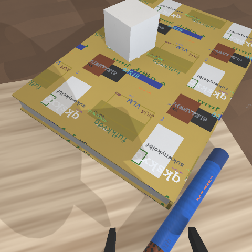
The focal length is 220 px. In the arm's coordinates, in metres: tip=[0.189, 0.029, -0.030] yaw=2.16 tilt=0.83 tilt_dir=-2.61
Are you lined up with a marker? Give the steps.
Marker: at (188, 203)
Spot straight below the gripper: (150, 233)
Offset right in the image: about 0.022 m
Offset up in the image: about 0.014 m
Image right, in the arm's axes = (cos(yaw), sin(yaw)) = (cos(2.16), sin(2.16)) = (-0.556, 0.831)
Image up, in the arm's axes = (-sin(yaw), cos(yaw)) = (-0.831, -0.556)
Move = offset right * image right + offset up * image up = 0.022 * (-0.556, 0.831) + 0.014 * (-0.831, -0.556) = (-0.024, 0.010) m
Goal = tip + move = (0.189, 0.029) + (-0.024, 0.010) = (0.165, 0.039) m
Distance to move = sqrt((-0.024)^2 + 0.010^2) = 0.026 m
Lined up (within 0.02 m)? 0.026 >= 0.02, so no
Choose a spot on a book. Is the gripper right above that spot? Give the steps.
Book: at (146, 97)
Spot straight below the gripper: (150, 233)
Offset right in the image: about 0.000 m
Offset up in the image: about 0.092 m
Image right, in the arm's axes = (cos(yaw), sin(yaw)) = (cos(2.16), sin(2.16)) = (-0.556, 0.831)
Image up, in the arm's axes = (-sin(yaw), cos(yaw)) = (-0.831, -0.556)
Move = offset right * image right + offset up * image up = 0.000 * (-0.556, 0.831) + 0.092 * (-0.831, -0.556) = (-0.076, -0.051) m
Goal = tip + move = (0.189, 0.029) + (-0.076, -0.051) = (0.113, -0.022) m
Distance to move = sqrt((-0.076)^2 + (-0.051)^2) = 0.092 m
Lined up (within 0.02 m)? 0.092 >= 0.02, so no
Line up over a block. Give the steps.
Block: at (130, 28)
Spot straight below the gripper: (150, 233)
Offset right in the image: about -0.012 m
Offset up in the image: about 0.132 m
Image right, in the arm's axes = (cos(yaw), sin(yaw)) = (cos(2.16), sin(2.16)) = (-0.556, 0.831)
Image up, in the arm's axes = (-sin(yaw), cos(yaw)) = (-0.831, -0.556)
Move = offset right * image right + offset up * image up = -0.012 * (-0.556, 0.831) + 0.132 * (-0.831, -0.556) = (-0.103, -0.083) m
Goal = tip + move = (0.189, 0.029) + (-0.103, -0.083) = (0.086, -0.054) m
Distance to move = sqrt((-0.103)^2 + (-0.083)^2) = 0.132 m
Lined up before moving (within 0.02 m)? 0.132 >= 0.02, so no
